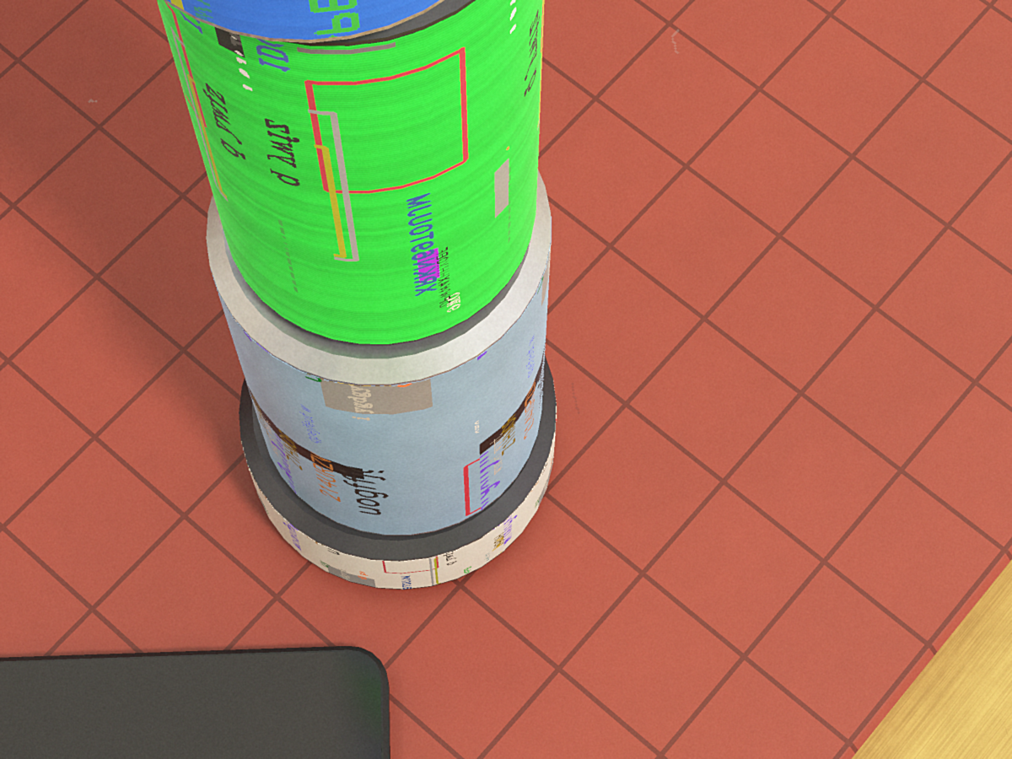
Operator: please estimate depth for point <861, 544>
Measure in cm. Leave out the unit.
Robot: 53.5
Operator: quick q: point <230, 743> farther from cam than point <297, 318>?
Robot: yes
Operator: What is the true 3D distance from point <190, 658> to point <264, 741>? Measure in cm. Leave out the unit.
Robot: 3.0
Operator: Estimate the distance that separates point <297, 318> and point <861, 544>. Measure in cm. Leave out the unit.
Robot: 20.9
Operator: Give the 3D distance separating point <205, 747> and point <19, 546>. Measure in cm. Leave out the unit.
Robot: 8.1
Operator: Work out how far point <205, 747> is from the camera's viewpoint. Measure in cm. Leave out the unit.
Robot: 50.5
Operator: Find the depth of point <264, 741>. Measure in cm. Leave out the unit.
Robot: 50.5
